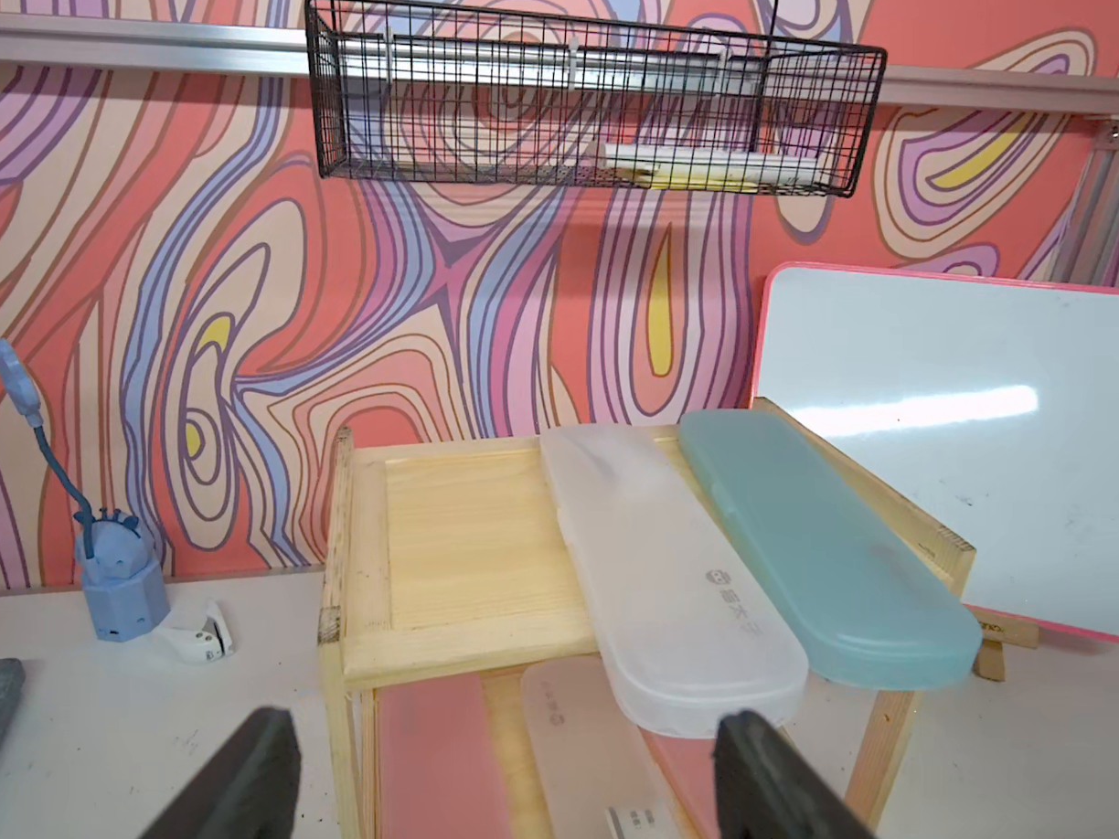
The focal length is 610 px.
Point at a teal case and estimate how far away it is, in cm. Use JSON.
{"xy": [884, 630], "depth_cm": 24.3}
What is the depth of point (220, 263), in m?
0.56
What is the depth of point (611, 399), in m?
0.67
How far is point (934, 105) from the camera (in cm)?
57.0
